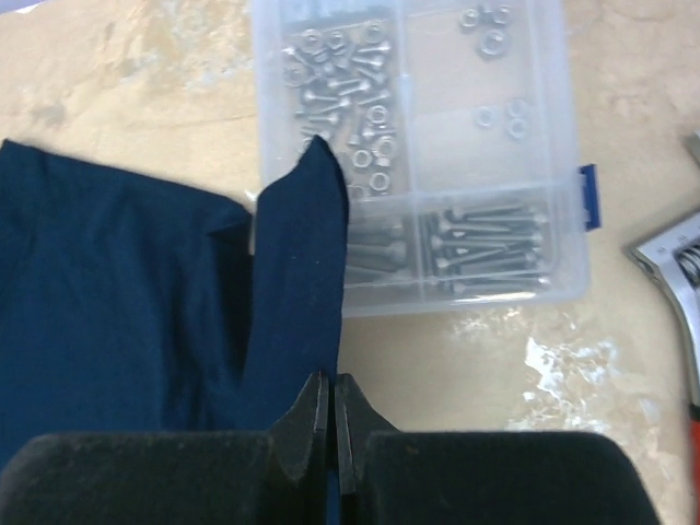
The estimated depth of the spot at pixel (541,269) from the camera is twenty-two centimetres.
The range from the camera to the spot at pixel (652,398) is twenty-two centimetres.
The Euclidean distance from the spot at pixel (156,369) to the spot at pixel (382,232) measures fourteen centimetres.
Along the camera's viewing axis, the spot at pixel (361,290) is twenty-four centimetres out.
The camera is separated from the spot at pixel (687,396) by twenty-two centimetres.
